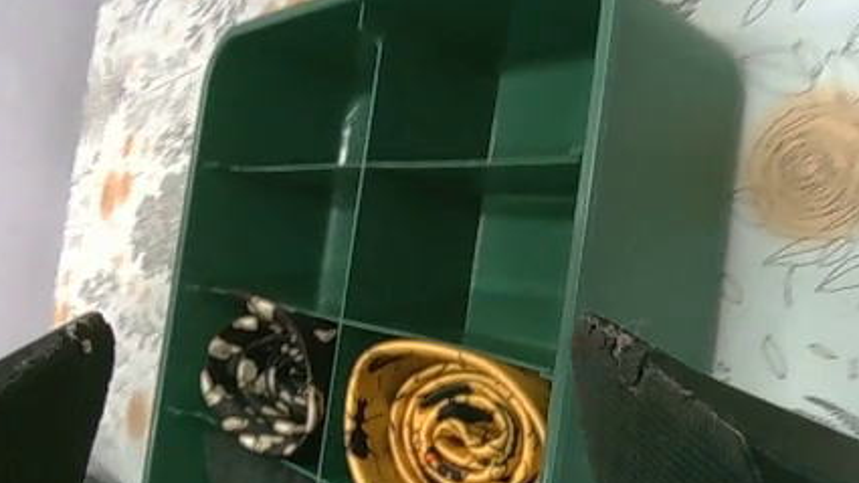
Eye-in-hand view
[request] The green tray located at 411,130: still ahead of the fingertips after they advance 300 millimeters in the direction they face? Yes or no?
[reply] No.
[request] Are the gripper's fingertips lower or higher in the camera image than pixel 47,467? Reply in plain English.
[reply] The gripper's fingertips are higher in the camera image.
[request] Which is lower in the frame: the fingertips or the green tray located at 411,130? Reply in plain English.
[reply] The fingertips are lower in the frame.
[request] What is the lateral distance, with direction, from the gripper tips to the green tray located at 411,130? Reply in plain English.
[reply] The arm's lateral step to align the jaws with the green tray located at 411,130 is 26 millimeters to the right.
